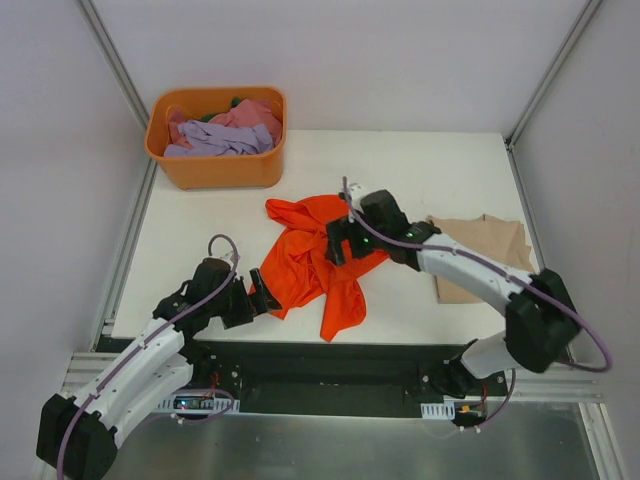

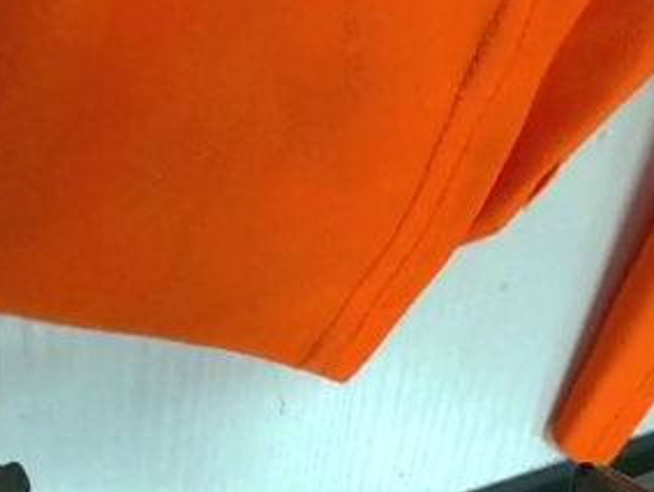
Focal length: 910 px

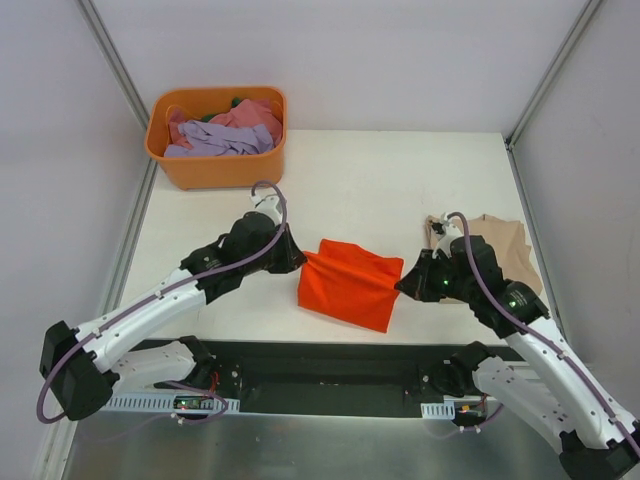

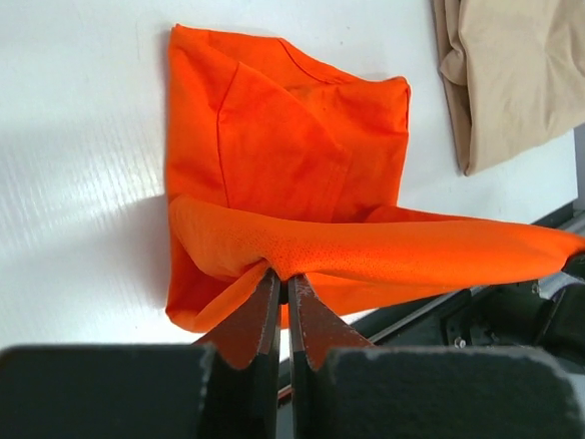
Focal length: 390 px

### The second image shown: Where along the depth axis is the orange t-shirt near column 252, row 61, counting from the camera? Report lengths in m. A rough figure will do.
0.15

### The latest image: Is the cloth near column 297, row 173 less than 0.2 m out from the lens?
No.

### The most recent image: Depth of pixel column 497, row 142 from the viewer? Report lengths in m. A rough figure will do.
0.46

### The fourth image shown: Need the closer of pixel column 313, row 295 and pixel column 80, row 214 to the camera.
pixel column 313, row 295

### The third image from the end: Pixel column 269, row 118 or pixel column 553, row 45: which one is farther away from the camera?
pixel column 553, row 45

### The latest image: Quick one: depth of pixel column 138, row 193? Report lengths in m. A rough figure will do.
0.28

